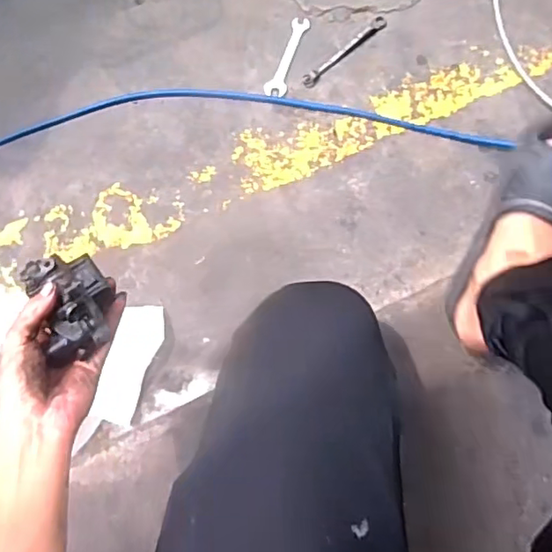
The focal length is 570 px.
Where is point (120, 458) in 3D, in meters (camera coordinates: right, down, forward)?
(-0.199, 0.218, 0.720)

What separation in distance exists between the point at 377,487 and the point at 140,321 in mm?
471

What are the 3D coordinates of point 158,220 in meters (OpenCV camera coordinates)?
(-0.198, -0.095, 0.910)

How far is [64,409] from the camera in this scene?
1.523ft

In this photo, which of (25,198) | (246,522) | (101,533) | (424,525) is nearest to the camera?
(246,522)

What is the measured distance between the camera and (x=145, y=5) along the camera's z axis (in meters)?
0.953

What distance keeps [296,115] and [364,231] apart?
225 mm

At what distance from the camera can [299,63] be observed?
96.3 centimetres

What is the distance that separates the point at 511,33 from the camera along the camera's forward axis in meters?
0.996

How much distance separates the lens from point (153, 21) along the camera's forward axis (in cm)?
95.1

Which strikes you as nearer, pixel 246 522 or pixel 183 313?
pixel 246 522

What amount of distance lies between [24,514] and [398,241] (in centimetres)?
67.3

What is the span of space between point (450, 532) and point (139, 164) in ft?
2.177

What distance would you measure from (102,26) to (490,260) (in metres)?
0.743

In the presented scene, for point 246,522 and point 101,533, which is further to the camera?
point 101,533

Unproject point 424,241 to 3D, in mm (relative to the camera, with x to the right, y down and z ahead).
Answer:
(219, -63, 938)

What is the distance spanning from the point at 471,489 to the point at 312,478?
1.183 feet

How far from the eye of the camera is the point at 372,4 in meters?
0.987

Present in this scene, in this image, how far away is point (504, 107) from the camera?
3.203 feet

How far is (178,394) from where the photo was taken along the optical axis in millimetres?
873

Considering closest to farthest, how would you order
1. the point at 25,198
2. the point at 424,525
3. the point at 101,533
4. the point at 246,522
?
1. the point at 246,522
2. the point at 101,533
3. the point at 424,525
4. the point at 25,198

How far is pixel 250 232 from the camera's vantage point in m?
0.918

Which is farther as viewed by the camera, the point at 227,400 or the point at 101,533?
the point at 101,533
